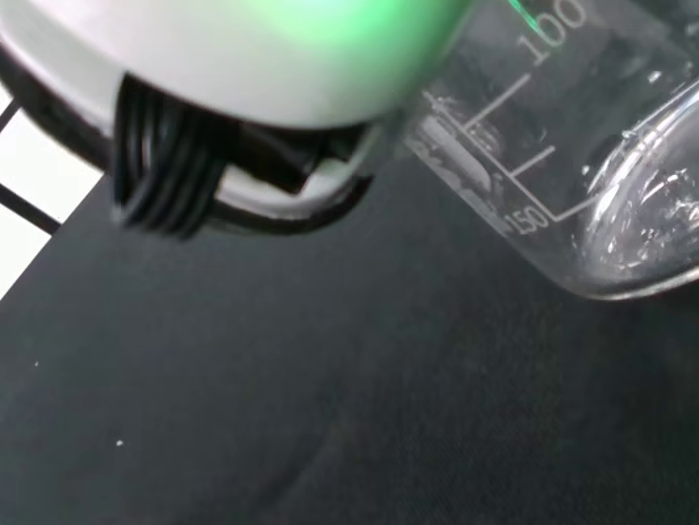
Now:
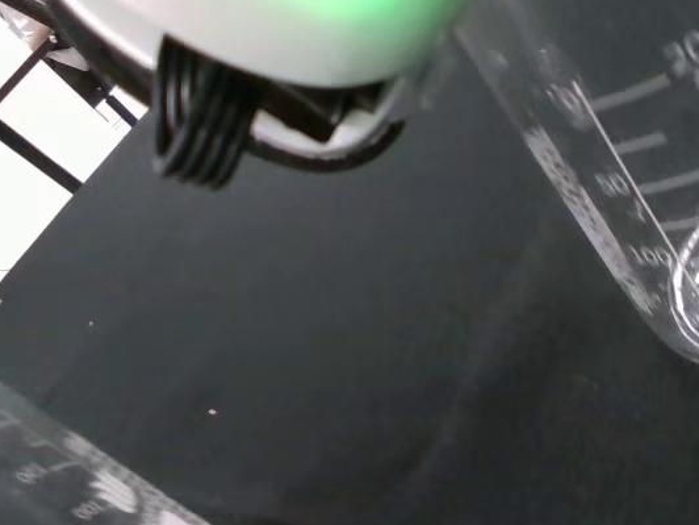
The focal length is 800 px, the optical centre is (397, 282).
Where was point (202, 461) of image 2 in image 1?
[101, 494]
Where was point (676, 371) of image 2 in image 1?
[567, 343]
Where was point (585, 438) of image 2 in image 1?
[467, 429]
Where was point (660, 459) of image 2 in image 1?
[541, 445]
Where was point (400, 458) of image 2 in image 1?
[282, 472]
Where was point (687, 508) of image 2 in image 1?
[565, 499]
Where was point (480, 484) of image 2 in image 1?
[355, 493]
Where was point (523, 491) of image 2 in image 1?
[397, 496]
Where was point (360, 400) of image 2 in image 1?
[256, 413]
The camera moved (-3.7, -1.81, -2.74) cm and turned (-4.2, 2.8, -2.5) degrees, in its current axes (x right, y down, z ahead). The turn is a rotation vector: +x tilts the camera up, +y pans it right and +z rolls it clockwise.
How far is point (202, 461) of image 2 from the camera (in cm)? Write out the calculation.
In image 1: (101, 494)
Lens distortion: small
With the camera's turn undone = (101, 494) rotated by (4.2, -2.8, 2.5) degrees = (53, 422)
Disparity in x = 53 − 202 = -149 px
Pixels from centre = 53 − 397 = -344 px
Depth = (focal length × move right − pixels from centre × move ahead) / disparity = (800 × (-3.7) − (-344) × (-2.74)) / (-149) = (-2960 − 942.56) / (-149) = -3902.56 / (-149) = 26.2 cm
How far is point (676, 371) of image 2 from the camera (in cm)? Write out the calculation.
In image 1: (567, 343)
Lens distortion: small
With the camera's turn undone = (567, 343) rotated by (4.2, -2.8, 2.5) degrees = (525, 290)
Disparity in x = 525 − 676 = -151 px
Pixels from centre = 525 − 397 = 128 px
Depth = (focal length × move right − pixels from centre × move ahead) / disparity = (800 × (-3.7) − 128 × (-2.74)) / (-151) = (-2960 − (-350.72)) / (-151) = -2609.28 / (-151) = 17.3 cm
